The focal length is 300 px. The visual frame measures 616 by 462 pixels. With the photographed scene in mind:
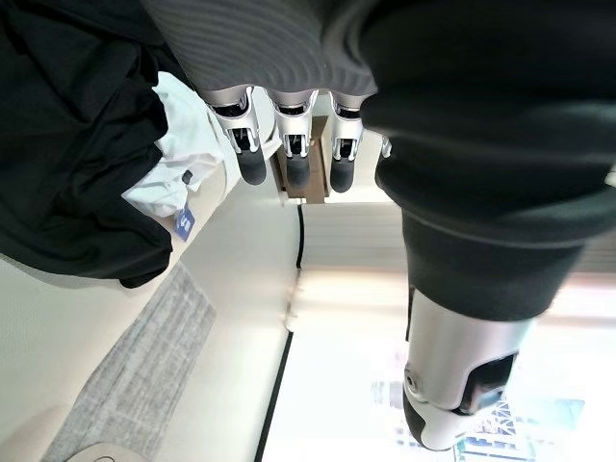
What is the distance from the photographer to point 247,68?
75 millimetres

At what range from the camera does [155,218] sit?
1.317 feet

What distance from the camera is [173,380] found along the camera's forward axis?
1.085 m

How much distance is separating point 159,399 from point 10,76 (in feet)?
3.538

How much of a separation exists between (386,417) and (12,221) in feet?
6.759

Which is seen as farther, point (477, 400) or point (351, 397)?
point (351, 397)

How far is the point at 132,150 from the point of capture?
12.32 inches

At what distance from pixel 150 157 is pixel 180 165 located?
43 mm

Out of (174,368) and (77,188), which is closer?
(77,188)

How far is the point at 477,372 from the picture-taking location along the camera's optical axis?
3.37 inches

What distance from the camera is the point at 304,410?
1.968m

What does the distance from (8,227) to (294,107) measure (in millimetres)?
277

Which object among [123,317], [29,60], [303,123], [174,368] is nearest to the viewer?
[303,123]

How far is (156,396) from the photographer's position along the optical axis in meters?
1.004

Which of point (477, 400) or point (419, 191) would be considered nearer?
point (419, 191)

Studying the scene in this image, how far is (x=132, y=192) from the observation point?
349 millimetres

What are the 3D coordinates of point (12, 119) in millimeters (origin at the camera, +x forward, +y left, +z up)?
(209, 213, 91)

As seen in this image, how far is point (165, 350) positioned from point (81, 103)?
99.2 centimetres

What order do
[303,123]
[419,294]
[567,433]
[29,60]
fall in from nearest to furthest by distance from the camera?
[419,294], [303,123], [29,60], [567,433]

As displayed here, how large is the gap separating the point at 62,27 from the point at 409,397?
0.348 metres

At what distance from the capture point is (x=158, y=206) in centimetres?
38.4

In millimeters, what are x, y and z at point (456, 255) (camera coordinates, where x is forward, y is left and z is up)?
(63, -30, -1)

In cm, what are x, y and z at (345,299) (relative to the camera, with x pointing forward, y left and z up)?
(232.6, -23.9, -39.9)
